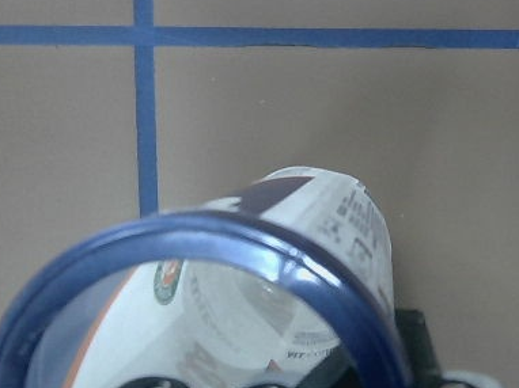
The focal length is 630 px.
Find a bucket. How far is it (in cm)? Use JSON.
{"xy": [147, 308], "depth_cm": 16.5}
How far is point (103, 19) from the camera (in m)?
0.321
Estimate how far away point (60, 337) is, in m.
0.146
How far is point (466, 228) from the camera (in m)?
0.333
